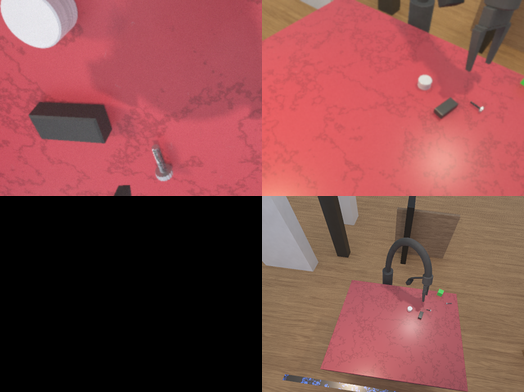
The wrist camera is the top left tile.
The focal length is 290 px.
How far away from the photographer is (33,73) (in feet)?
0.728

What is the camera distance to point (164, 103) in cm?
20.2

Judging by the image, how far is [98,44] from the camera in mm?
188

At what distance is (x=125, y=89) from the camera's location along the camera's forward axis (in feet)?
0.672

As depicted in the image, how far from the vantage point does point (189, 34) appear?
0.163 metres
